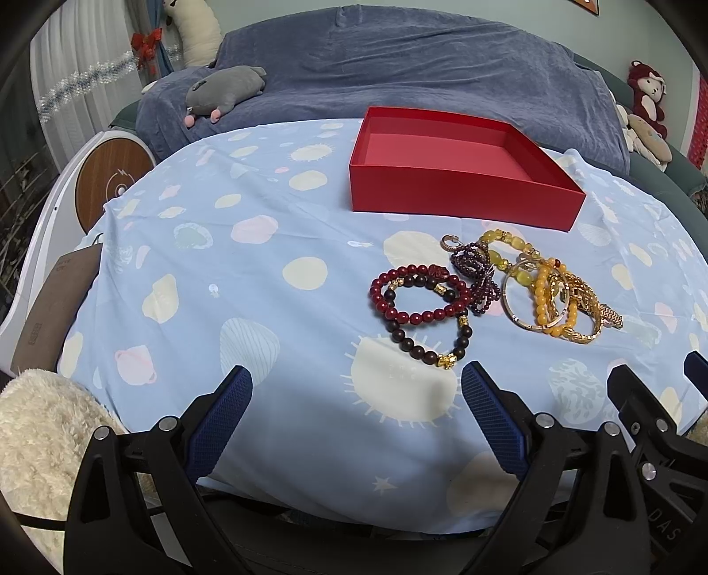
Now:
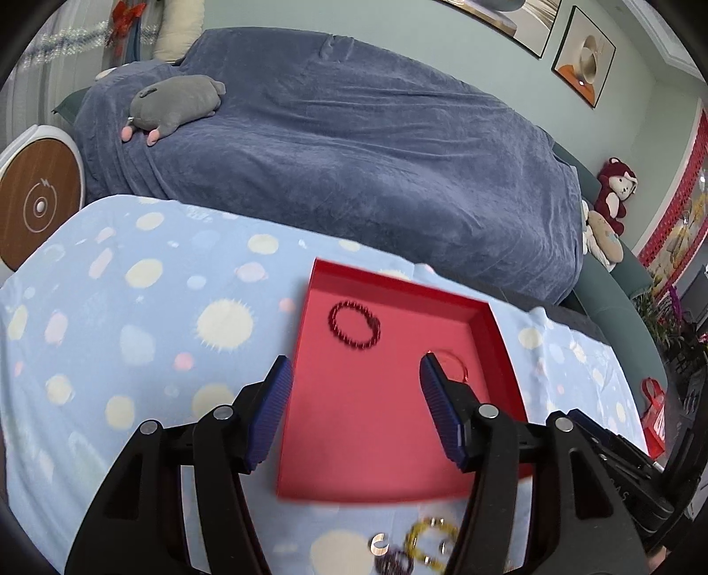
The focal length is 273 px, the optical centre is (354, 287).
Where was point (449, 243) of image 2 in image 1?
hidden
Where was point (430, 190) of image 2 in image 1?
[466, 103]
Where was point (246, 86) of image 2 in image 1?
[283, 65]
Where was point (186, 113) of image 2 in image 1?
[239, 93]
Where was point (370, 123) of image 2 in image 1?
[400, 66]
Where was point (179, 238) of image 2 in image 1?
[267, 135]
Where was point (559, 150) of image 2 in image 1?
[579, 59]
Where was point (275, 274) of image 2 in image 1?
[344, 133]
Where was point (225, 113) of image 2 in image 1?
[272, 90]
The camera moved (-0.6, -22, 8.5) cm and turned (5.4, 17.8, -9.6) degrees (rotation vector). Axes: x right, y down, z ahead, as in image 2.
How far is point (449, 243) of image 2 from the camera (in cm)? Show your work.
Match in image 1: hidden, so can't triangulate
Estimated depth ~ 87.2 cm
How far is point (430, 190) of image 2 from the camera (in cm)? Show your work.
Match in image 1: (466, 103)
Lens distortion: too large to triangulate
Estimated depth ~ 86.3 cm
